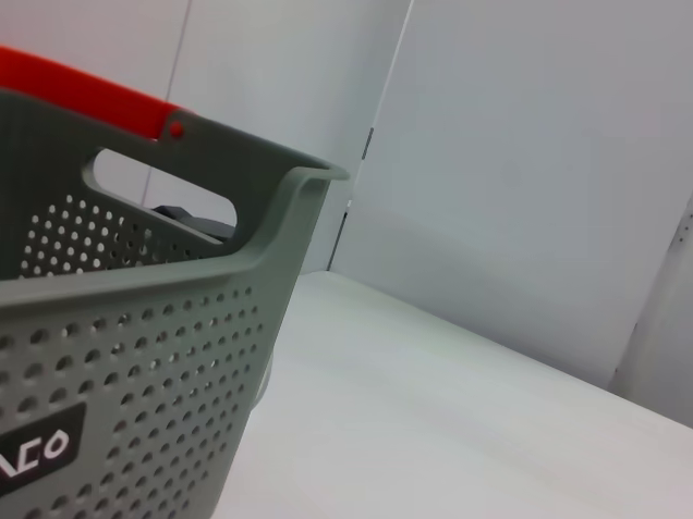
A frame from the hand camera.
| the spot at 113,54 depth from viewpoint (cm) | 48.0 |
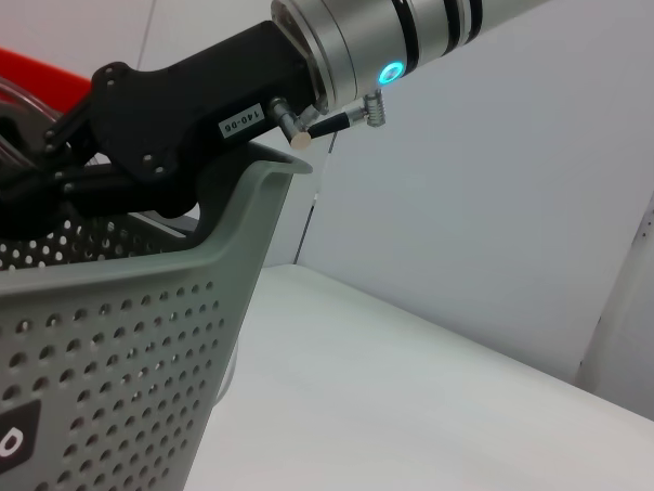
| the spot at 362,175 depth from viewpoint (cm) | 87.1 |
